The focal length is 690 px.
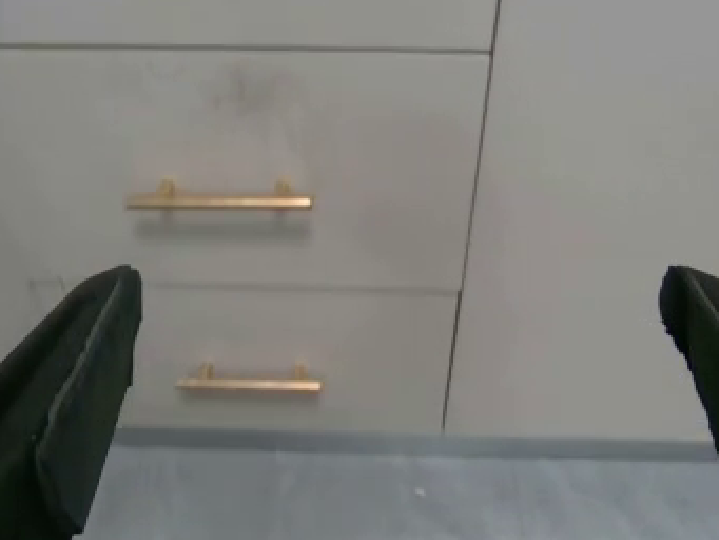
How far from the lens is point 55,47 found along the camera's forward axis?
50.7 cm

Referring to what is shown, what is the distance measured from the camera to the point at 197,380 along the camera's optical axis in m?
0.75

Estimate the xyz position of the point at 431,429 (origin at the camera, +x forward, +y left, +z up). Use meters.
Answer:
(0.819, -0.085, -0.190)

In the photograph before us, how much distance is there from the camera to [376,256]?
63.3 cm

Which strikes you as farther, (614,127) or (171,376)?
(171,376)

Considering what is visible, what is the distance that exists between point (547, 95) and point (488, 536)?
1.512 ft

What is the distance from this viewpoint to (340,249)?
24.74 inches

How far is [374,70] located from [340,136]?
61mm

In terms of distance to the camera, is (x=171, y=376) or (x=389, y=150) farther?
(x=171, y=376)

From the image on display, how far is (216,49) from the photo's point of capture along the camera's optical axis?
1.660ft

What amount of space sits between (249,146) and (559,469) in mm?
519

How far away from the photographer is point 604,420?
2.618 ft

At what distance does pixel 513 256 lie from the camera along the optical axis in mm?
628

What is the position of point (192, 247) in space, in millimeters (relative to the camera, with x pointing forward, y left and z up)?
(631, 151, 20)

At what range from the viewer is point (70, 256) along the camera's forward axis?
643mm

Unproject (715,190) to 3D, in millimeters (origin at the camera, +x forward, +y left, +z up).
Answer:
(577, -295, 65)

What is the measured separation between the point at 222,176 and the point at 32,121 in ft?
0.50

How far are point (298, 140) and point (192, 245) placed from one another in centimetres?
15.2

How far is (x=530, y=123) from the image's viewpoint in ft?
1.77

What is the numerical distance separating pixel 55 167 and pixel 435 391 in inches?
17.42
